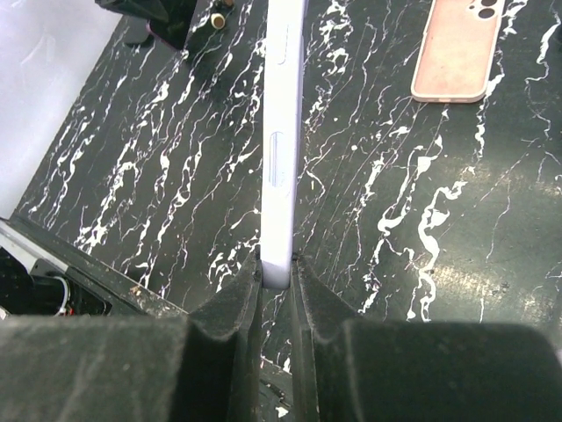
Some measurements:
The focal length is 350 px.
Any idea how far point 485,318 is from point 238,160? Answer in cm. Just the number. 33.3
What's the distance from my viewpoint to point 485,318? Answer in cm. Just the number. 29.7
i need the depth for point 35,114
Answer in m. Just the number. 0.675
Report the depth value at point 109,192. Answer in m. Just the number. 0.555
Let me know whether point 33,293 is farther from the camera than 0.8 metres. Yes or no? No
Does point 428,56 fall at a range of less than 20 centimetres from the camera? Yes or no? No
